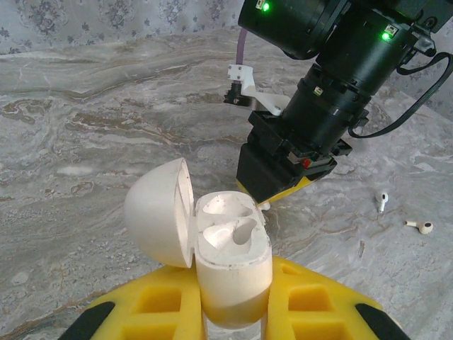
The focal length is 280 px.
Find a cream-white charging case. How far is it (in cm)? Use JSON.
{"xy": [230, 263], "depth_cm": 6.5}
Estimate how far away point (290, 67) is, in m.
0.578
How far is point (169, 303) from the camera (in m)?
0.072
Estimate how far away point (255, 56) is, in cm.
57.7
